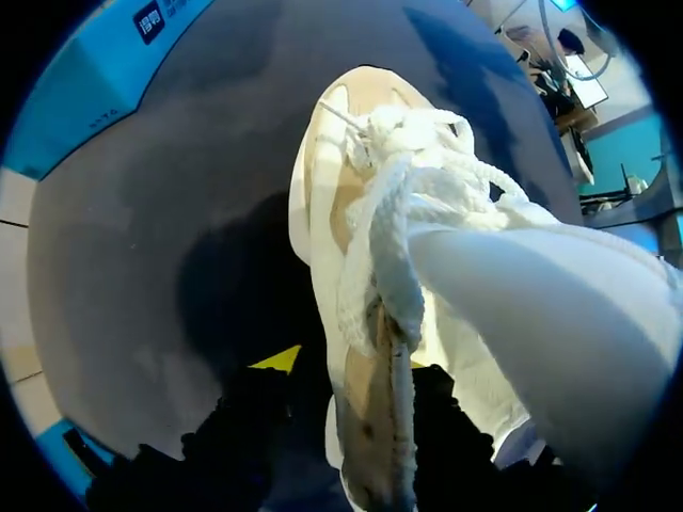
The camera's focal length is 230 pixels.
depth reading for the spot at pixel 304,84 (mm): 145
distance from camera to the spot at pixel 223,368 (mm): 128
dist the spot at pixel 253,304 to the spot at pixel 223,368 (mm): 53
the spot at pixel 424,80 farther than the spot at pixel 225,190 by (mm): 31
Euclidean the spot at pixel 179,283–the spot at pixel 424,80 (mm): 284
the spot at pixel 162,326 camera range (mm): 121
range the spot at pixel 225,190 to the spot at pixel 304,84 (mm): 111
the spot at pixel 253,304 observed depth (mm): 134
